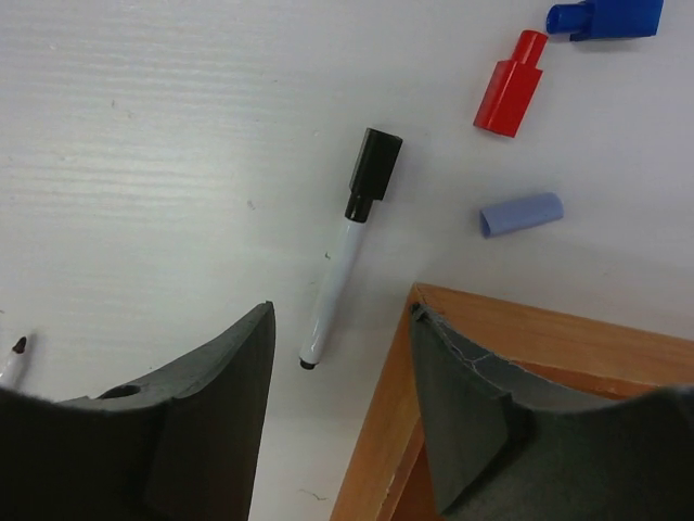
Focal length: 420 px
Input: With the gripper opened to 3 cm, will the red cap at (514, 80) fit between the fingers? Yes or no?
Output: Yes.
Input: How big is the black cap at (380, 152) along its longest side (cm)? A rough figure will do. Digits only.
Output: 3
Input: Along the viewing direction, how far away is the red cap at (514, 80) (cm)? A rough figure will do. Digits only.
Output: 14
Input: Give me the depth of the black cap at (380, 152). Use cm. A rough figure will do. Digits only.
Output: 15
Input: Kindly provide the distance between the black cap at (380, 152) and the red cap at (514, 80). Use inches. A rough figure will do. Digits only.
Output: 2
